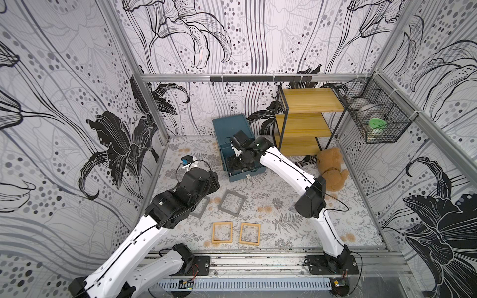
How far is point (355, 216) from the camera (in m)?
0.884
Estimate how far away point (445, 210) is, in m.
0.617
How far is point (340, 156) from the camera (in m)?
0.967
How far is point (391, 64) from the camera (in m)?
0.840
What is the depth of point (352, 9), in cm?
74.0
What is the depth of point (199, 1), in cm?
71.4
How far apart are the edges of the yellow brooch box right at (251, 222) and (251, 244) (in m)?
0.091
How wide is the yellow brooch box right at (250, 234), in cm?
9.3
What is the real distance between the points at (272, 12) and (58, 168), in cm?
94.3
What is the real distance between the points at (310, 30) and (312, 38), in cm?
3.6
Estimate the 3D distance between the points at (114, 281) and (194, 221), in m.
0.500
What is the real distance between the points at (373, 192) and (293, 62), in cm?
79.3
